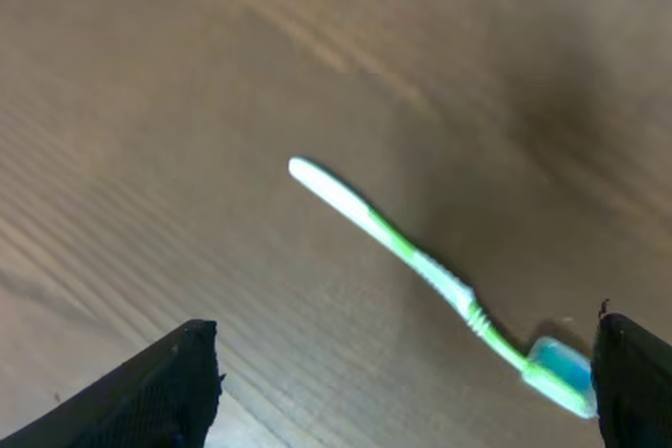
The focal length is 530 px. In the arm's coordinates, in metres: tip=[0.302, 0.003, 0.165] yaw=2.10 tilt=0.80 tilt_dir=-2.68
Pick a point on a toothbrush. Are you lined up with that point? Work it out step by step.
Toothbrush: pixel (557, 368)
Spot straight below the gripper: (367, 346)
Offset right in the image ≈ 0.090 m
Offset up in the image ≈ -0.009 m
Image right, in the arm's axes = (cos(yaw), sin(yaw)) = (cos(2.10), sin(2.10)) = (-0.505, 0.863)
Image up, in the arm's axes = (-sin(yaw), cos(yaw)) = (-0.863, -0.505)
Move = offset right × image right + offset up × image up = 0.090 × (-0.505, 0.863) + (-0.009) × (-0.863, -0.505) = (-0.038, 0.082) m
New position = tip + move = (0.302, 0.003) + (-0.038, 0.082) = (0.264, 0.085) m
Distance to move = √((-0.038)² + 0.082²) = 0.090 m
Lined up (within 0.02 m)? 0.090 ≥ 0.02, so no
